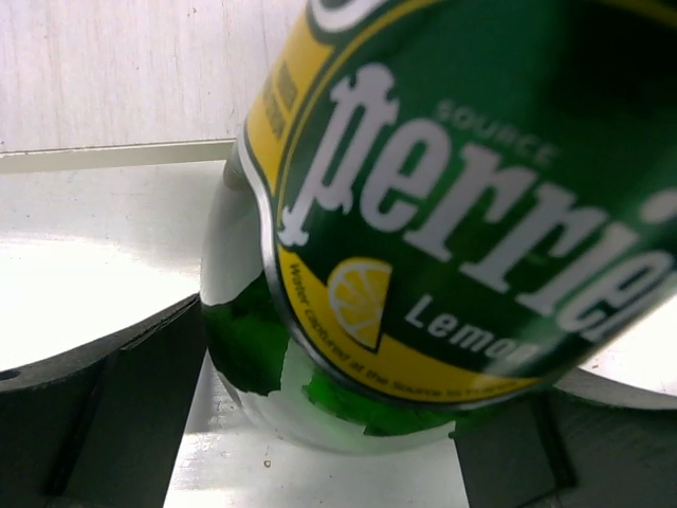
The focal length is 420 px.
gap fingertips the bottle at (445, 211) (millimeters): 100
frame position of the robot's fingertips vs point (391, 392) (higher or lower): higher
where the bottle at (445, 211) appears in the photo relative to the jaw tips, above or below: above
